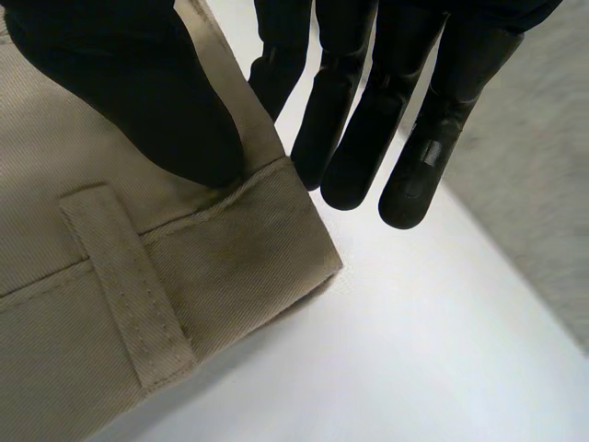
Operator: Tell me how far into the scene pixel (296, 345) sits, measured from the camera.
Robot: 9.0 in
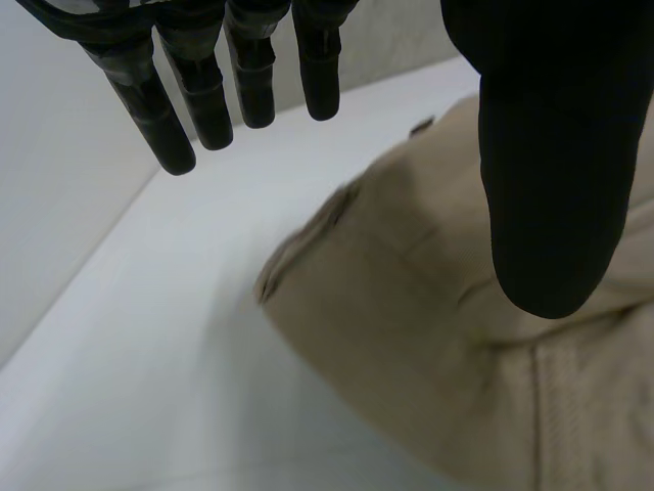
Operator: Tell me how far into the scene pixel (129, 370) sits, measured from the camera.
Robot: 9.5 in
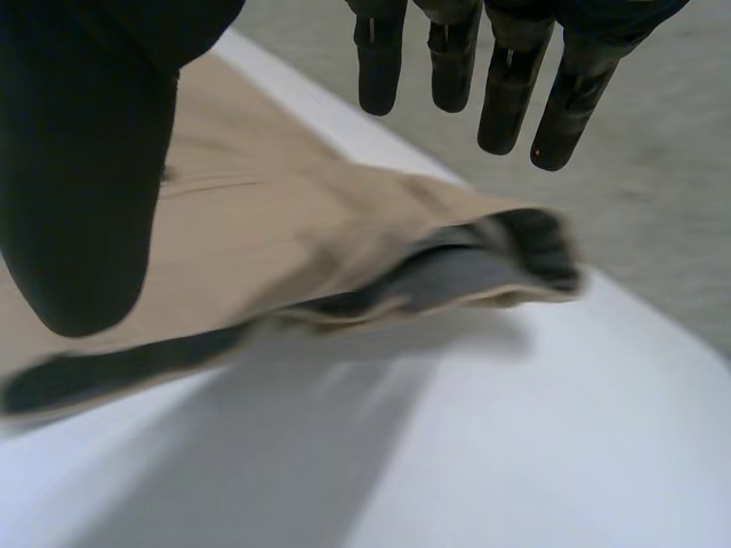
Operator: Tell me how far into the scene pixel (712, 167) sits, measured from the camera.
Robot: 21.4 in
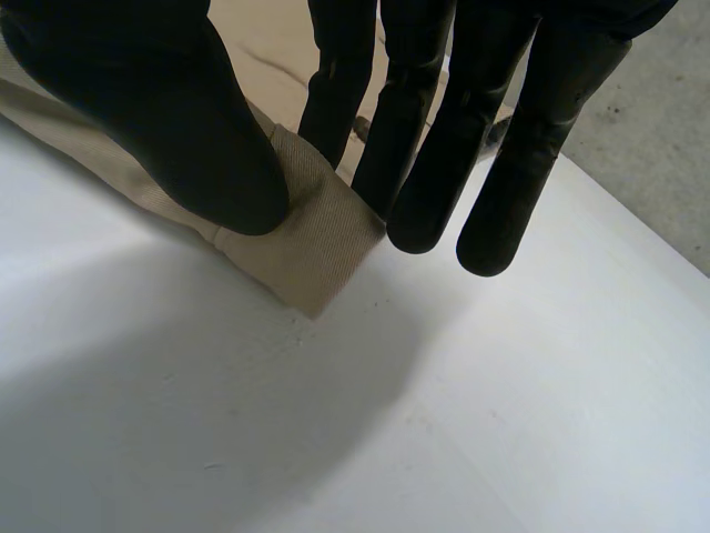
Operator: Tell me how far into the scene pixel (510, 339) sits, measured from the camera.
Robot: 8.0 in
